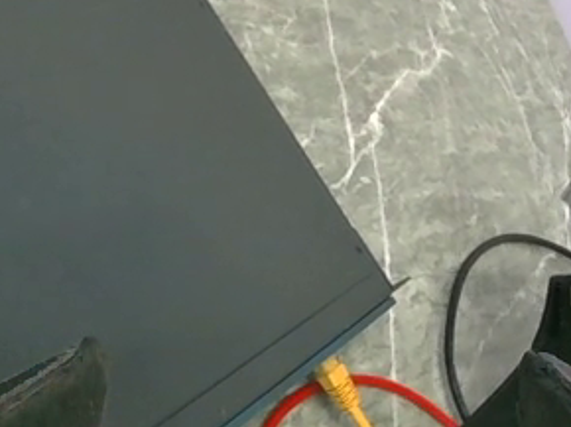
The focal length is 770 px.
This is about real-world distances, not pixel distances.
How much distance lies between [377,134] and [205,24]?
0.169 metres

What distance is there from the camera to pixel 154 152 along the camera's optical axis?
0.358 metres

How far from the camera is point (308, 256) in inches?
15.20

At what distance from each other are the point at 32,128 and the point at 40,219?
0.041 m

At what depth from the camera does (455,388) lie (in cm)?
46.6

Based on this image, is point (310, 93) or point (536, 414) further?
point (310, 93)

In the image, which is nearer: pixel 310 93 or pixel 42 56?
pixel 42 56

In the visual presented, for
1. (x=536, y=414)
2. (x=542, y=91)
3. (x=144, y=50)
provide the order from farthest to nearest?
(x=542, y=91)
(x=144, y=50)
(x=536, y=414)

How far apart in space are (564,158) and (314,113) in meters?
0.304

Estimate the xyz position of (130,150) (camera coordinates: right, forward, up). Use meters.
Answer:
(-0.068, 0.351, 0.027)

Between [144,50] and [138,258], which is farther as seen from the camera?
[144,50]

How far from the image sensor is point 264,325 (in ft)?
1.149

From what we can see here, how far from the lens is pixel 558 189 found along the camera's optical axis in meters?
0.666

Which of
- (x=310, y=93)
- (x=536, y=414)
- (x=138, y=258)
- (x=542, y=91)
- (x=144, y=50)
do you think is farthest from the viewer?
(x=542, y=91)

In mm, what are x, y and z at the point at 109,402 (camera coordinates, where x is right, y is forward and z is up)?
(-66, 290, -71)

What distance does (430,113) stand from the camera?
1.948 ft

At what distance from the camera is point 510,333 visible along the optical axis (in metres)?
0.532

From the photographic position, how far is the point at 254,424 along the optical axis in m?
0.374

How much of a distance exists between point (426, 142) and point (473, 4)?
21.6 cm

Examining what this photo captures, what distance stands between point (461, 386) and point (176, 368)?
0.755ft

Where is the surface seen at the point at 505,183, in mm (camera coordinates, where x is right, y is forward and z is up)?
(178, 616, 24)

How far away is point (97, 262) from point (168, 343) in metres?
0.043

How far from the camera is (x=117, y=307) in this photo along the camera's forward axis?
311 millimetres
